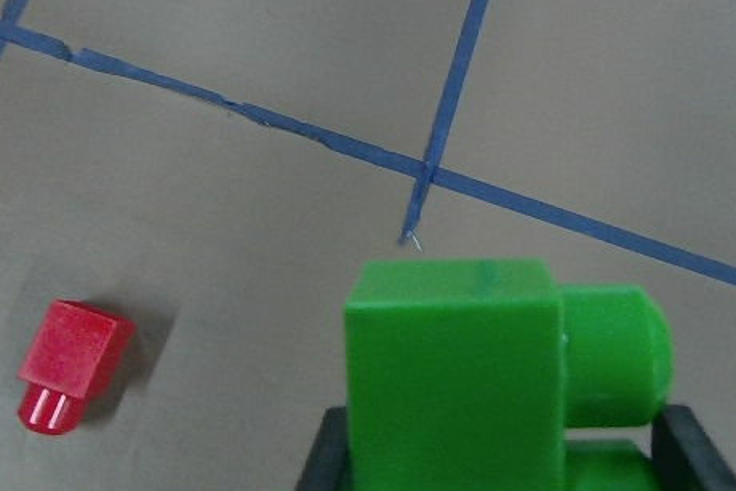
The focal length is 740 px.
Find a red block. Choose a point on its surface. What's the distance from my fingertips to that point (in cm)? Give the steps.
Where the fingertips would meet: at (506, 443), depth: about 16.0 cm
Red block: at (72, 359), depth: about 34.2 cm
Ahead = object depth - fingertip depth = 34.2 - 16.0 = 18.2 cm
Right of the fingertips: about -18.6 cm
Down from the fingertips: about 2.7 cm
Distance = sqrt(ahead^2 + right^2 + down^2) = sqrt(18.2^2 + (-18.6)^2 + 2.7^2) = 26.2 cm
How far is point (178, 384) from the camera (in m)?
0.370
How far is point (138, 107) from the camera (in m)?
0.398
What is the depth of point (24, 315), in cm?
36.8
